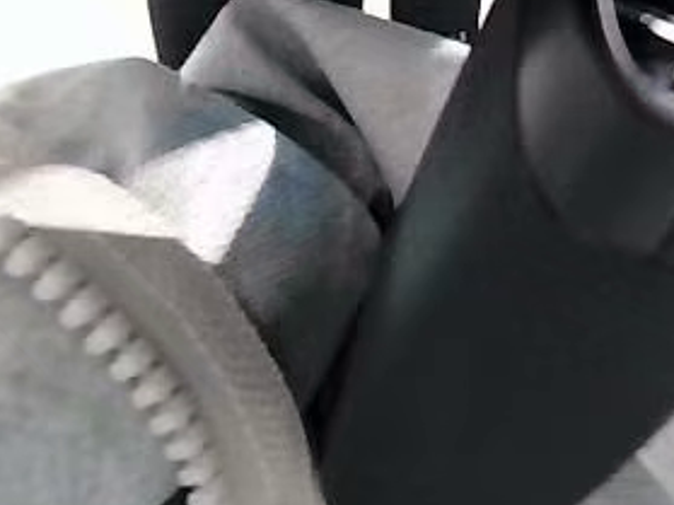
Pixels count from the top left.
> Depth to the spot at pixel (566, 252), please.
Somewhere near 5.9 centimeters.
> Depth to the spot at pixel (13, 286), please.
Somewhere near 7.2 centimeters.
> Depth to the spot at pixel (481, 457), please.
Somewhere near 7.3 centimeters.
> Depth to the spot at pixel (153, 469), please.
Somewhere near 7.3 centimeters.
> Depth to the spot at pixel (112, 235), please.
Somewhere near 7.3 centimeters.
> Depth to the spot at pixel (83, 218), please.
Somewhere near 7.4 centimeters.
